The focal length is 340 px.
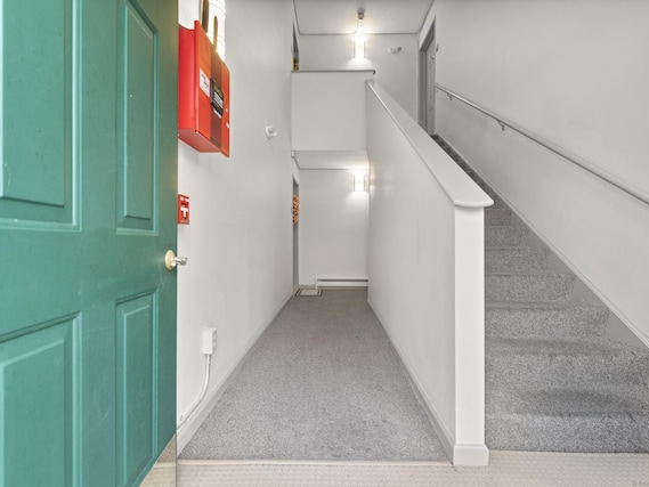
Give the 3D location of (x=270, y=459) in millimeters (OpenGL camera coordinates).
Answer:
(-212, -854, -1358)

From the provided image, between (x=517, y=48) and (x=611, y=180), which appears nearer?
(x=611, y=180)

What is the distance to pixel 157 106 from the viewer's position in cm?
106

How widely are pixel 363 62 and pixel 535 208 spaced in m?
4.66

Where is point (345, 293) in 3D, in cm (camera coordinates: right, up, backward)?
(32, -77, -523)

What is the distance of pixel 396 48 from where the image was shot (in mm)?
6036

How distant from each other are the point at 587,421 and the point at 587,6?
241 centimetres

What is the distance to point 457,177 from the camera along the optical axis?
59.6 inches

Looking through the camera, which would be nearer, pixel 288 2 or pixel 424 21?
pixel 288 2

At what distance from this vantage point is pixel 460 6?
410cm

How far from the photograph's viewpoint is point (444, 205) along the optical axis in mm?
1473

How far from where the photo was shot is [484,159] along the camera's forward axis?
3.49 meters

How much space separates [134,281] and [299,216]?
5.10m

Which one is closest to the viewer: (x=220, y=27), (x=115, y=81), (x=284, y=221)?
(x=115, y=81)

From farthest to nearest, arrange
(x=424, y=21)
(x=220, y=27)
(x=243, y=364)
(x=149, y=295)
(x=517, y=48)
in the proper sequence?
(x=424, y=21) → (x=517, y=48) → (x=243, y=364) → (x=220, y=27) → (x=149, y=295)

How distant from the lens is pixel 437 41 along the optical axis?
16.5 feet

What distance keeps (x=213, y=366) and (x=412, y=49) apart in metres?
6.32

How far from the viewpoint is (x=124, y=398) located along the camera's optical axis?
88 cm

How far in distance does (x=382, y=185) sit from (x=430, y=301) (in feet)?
5.55

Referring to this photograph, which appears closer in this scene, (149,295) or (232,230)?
(149,295)

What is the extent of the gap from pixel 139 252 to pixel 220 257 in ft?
3.12

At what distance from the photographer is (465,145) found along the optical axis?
3949mm

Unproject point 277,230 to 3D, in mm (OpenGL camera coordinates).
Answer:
(-525, 141, -3860)
